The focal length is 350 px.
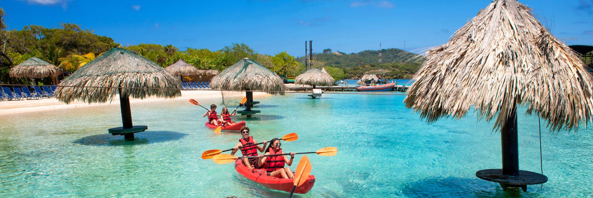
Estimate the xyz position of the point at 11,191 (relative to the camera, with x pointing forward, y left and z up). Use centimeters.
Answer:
(543, 437, -141)

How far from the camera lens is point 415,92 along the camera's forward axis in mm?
4937

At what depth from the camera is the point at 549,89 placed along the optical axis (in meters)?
3.78

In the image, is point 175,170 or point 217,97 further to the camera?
point 217,97

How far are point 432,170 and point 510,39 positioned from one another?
3.19m

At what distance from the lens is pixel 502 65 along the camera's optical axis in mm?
4035

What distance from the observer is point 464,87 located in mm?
4199

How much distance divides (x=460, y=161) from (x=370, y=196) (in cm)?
291

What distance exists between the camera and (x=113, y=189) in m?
5.54

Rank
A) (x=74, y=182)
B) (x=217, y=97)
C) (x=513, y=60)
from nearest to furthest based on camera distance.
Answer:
(x=513, y=60) < (x=74, y=182) < (x=217, y=97)

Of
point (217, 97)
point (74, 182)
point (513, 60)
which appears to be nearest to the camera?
point (513, 60)

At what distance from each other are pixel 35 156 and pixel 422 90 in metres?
7.98

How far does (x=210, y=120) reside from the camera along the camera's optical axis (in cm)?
1128

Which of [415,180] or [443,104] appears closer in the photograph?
[443,104]

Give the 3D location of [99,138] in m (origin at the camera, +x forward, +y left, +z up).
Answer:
(9.45, 5.28, -1.06)

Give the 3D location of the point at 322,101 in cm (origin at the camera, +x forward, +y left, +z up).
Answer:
(2292, -167, -13)

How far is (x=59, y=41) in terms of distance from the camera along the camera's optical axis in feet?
107

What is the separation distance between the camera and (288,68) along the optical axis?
150 feet

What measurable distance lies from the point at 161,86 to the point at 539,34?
7399 mm

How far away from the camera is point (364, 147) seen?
8614mm

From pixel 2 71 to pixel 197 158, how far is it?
2256 centimetres

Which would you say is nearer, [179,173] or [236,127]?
[179,173]

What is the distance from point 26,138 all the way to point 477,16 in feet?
36.3
